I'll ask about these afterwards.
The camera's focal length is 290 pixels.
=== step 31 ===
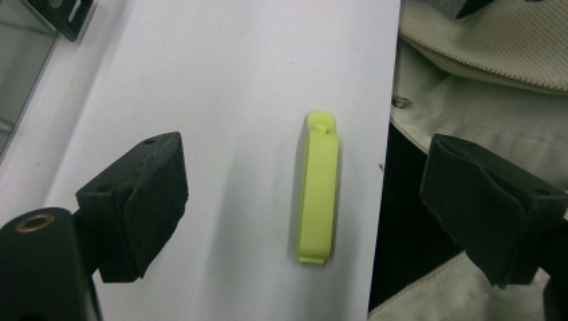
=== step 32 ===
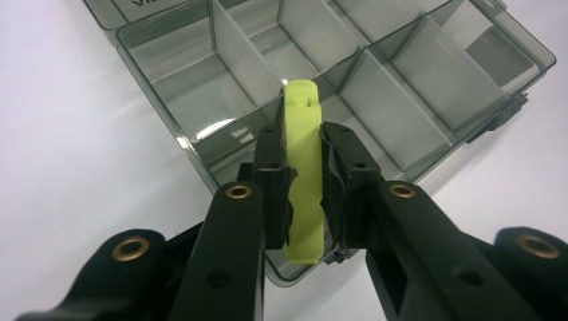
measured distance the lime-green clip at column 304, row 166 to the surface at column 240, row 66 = 0.085 m.
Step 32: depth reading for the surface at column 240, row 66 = 0.156 m.
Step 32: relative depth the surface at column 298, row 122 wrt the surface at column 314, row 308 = -0.041 m.
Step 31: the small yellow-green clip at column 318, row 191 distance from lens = 0.124 m.
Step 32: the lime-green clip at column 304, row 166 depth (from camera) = 0.097 m.
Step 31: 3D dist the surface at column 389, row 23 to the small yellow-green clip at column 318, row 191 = 0.106 m.
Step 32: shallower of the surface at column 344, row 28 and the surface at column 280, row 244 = The surface at column 280, row 244.
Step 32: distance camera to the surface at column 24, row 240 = 0.130 m.
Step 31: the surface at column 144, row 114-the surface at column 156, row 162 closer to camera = The surface at column 156, row 162.
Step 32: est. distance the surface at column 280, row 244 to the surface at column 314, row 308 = 0.077 m.
